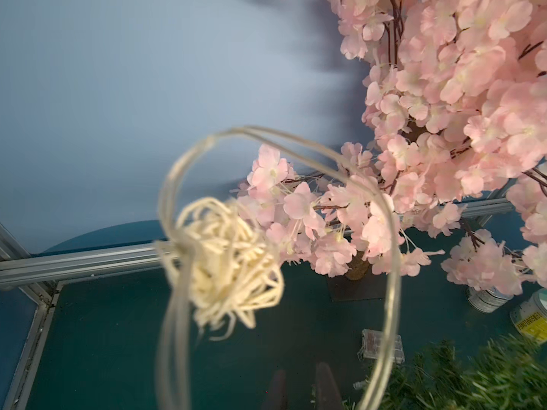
Question: I'd like to know the distance between point column 93, row 164 and point column 195, row 129.
a) 16.4 cm
b) 26.3 cm
c) 67.2 cm
d) 42.0 cm
Answer: a

Question: Depth estimate for point column 99, row 107, please.
a) 8.8 cm
b) 14.3 cm
c) 38.1 cm
d) 23.4 cm
Answer: c

Question: Which one is closer up, point column 470, row 109 or point column 87, row 334?
a) point column 470, row 109
b) point column 87, row 334
Answer: a

